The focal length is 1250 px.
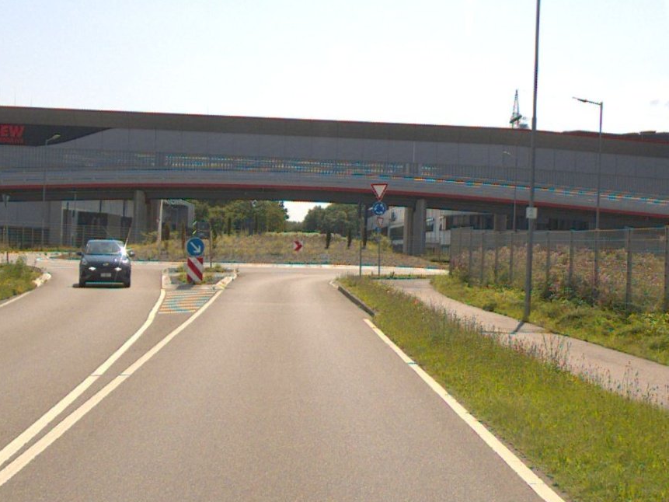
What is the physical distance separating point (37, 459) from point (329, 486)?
7.31ft

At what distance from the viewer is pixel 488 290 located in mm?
36224

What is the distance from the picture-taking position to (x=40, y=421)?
34.4 ft

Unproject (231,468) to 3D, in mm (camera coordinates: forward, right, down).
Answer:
(8478, -699, 1396)

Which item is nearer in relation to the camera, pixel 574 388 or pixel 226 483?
pixel 226 483

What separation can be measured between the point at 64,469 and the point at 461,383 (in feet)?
19.5

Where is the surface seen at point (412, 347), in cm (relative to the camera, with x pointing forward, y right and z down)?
(1803, 113, 133)

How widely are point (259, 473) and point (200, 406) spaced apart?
3.35 metres

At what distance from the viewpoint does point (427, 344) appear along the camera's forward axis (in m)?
17.7

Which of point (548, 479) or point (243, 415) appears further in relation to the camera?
point (243, 415)

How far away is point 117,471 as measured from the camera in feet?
27.0

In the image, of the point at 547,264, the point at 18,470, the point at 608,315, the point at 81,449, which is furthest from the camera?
the point at 547,264

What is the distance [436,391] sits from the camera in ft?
42.9

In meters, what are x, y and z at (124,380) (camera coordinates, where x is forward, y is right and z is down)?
(13.82, -2.31, 1.35)

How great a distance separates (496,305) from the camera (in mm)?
32611

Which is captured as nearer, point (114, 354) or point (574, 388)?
point (574, 388)

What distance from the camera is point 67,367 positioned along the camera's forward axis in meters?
15.2

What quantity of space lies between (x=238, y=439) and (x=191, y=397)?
104 inches

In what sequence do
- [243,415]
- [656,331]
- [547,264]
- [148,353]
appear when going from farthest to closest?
1. [547,264]
2. [656,331]
3. [148,353]
4. [243,415]

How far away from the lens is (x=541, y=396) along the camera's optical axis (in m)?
11.8

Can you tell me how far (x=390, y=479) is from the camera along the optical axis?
8.11 metres

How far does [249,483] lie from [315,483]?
0.44 m

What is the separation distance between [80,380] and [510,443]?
5.85 metres
